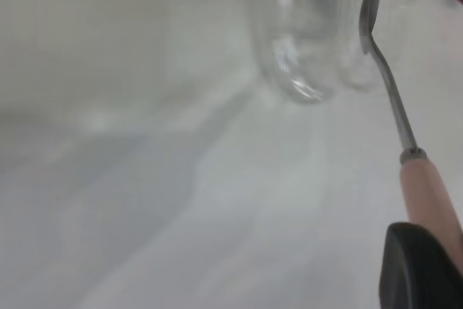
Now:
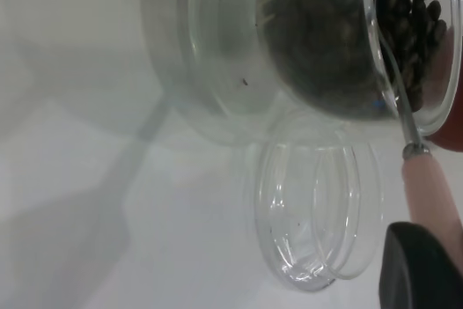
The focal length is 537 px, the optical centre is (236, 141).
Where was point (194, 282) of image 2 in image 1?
[151, 25]
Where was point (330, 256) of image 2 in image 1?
[323, 79]
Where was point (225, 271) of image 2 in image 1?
[198, 32]
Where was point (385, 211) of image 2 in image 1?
[387, 53]
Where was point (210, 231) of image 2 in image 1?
out of view
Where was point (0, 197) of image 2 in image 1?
out of view
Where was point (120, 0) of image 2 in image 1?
out of view
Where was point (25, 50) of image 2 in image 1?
out of view
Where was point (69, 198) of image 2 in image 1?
out of view
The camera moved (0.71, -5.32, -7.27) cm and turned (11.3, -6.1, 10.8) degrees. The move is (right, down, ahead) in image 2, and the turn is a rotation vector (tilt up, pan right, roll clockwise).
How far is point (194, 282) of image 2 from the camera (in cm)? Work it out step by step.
Same point in image 1: (151, 25)
Lens distortion: small
Corrected for the turn = (151, 25) rotated by (-11.3, 6.1, -10.8) degrees = (200, 145)
Disparity in y = 145 - 282 = -137 px
Pixels from centre = 145 - 141 = 4 px
Depth = (focal length × move down - pixels from centre × move ahead) / disparity = (537 × (-5.32) - 4 × (-7.27)) / (-137) = (-2856.84 - (-29.08)) / (-137) = -2827.76 / (-137) = 20.6 cm
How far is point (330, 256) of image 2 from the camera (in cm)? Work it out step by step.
Same point in image 1: (323, 79)
Lens distortion: small
Corrected for the turn = (323, 79) rotated by (-11.3, 6.1, -10.8) degrees = (379, 164)
Disparity in y = 164 - 256 = -92 px
Pixels from centre = 164 - 141 = 23 px
Depth = (focal length × move down - pixels from centre × move ahead) / disparity = (537 × (-5.32) - 23 × (-7.27)) / (-92) = (-2856.84 - (-167.21)) / (-92) = -2689.63 / (-92) = 29.2 cm
